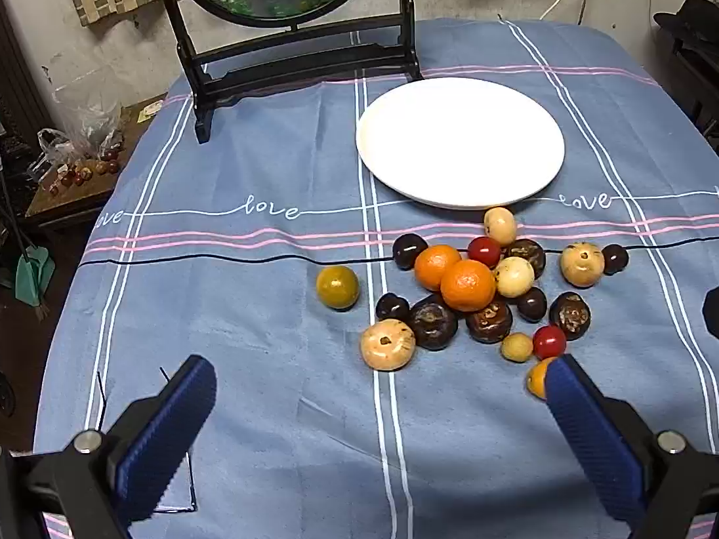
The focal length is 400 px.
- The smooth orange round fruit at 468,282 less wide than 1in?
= no
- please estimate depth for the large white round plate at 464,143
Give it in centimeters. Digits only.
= 49.7
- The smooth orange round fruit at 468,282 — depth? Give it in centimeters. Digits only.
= 32.4
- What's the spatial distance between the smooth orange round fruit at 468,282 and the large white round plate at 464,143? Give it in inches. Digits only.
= 9.3
